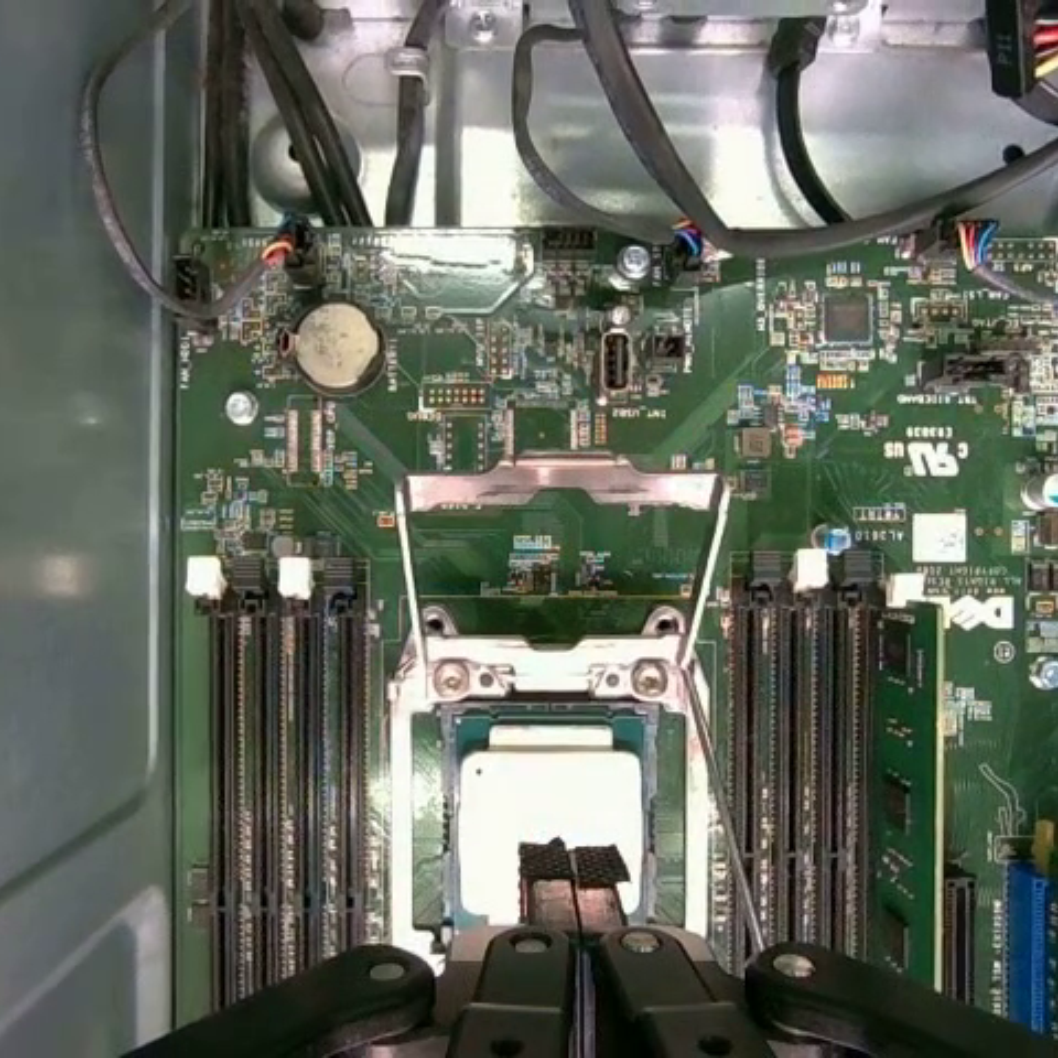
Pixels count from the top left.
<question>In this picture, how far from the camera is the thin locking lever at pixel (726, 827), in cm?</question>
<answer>Approximately 20.7 centimetres.</answer>
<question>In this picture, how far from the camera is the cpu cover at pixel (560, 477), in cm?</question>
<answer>Approximately 20.9 centimetres.</answer>
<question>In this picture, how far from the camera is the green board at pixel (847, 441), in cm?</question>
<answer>Approximately 21.0 centimetres.</answer>
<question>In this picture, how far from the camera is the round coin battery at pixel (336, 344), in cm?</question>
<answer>Approximately 20.5 centimetres.</answer>
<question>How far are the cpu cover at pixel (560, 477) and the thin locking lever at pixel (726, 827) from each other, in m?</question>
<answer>My estimate is 0.092 metres.</answer>
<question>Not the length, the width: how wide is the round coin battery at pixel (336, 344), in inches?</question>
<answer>Probably around 0.9 inches.</answer>
